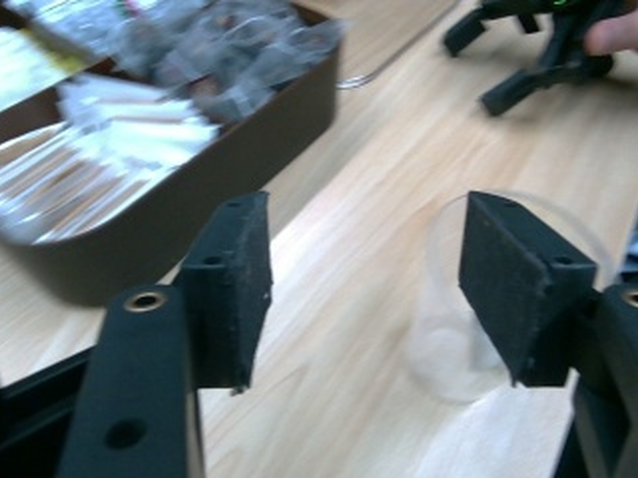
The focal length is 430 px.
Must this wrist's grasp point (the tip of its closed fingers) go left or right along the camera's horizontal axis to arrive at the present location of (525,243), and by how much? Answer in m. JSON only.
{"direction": "right", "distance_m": 0.026}

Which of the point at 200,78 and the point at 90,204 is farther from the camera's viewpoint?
the point at 200,78

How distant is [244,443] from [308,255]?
10.9 cm

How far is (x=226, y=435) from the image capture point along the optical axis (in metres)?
0.21

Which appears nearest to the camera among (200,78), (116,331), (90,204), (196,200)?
(116,331)

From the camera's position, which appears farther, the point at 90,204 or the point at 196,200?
the point at 196,200

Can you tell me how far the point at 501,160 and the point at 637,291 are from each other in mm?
269

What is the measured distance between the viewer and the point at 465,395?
0.20 metres

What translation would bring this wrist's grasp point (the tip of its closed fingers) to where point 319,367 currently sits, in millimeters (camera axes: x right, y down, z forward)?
(-14, 65, 115)

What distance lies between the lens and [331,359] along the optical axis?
8.98 inches

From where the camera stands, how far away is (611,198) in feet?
0.98

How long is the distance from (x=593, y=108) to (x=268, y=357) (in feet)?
1.12

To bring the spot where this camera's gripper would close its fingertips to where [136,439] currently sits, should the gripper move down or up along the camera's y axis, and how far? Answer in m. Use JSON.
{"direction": "down", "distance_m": 0.023}

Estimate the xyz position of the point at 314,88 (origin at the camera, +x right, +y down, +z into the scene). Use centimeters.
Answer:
(-0.3, -9.8, 28.3)

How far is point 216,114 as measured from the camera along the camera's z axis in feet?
0.84

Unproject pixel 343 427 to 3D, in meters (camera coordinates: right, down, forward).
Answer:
(0.012, 0.091, 0.209)

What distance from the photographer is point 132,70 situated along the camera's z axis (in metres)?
0.28

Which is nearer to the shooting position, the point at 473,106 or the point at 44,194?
the point at 44,194

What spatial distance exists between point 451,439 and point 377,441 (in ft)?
0.12

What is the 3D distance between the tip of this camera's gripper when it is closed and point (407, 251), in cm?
16.3

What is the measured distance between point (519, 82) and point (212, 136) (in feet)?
0.76

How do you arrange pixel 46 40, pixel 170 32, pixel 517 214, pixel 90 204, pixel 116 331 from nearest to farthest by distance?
pixel 116 331, pixel 517 214, pixel 90 204, pixel 170 32, pixel 46 40

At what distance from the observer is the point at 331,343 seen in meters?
0.23

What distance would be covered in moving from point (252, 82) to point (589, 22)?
24.3cm

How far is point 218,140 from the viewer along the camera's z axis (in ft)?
0.76

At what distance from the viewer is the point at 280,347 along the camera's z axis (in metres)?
0.23

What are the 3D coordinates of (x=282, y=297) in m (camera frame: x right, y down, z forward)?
(-0.021, 0.034, 0.249)
